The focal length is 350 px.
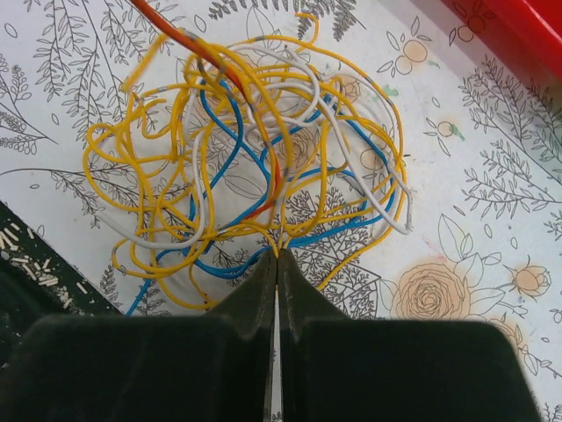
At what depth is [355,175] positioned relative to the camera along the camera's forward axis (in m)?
0.172

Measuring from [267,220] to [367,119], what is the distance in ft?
0.236

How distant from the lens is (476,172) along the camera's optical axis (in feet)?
0.582

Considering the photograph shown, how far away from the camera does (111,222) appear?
0.540ft

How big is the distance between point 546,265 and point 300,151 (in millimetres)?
142

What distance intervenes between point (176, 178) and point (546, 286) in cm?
19.8

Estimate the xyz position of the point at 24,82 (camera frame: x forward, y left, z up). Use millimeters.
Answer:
(164, 123, 64)

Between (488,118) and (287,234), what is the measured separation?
122mm

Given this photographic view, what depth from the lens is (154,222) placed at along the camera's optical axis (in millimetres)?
166

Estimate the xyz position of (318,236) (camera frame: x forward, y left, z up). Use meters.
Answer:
(0.171, -0.018, -0.011)

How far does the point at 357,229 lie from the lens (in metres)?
0.173

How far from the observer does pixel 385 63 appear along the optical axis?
175 millimetres

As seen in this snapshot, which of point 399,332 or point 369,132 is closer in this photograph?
point 399,332

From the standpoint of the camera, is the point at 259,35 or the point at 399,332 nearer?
the point at 399,332

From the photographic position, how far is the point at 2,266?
0.554 feet

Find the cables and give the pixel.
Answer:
(255, 149)

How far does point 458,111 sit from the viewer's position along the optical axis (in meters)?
0.178
